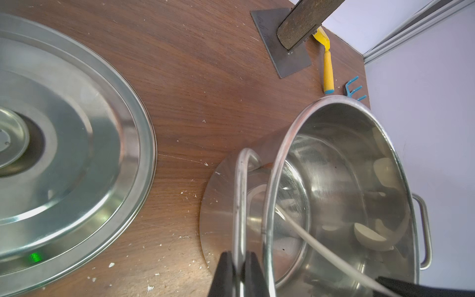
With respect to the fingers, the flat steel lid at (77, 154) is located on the left.
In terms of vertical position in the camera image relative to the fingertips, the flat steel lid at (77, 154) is further up.
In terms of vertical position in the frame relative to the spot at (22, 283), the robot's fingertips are further up.
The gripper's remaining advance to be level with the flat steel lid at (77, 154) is 0.107m.
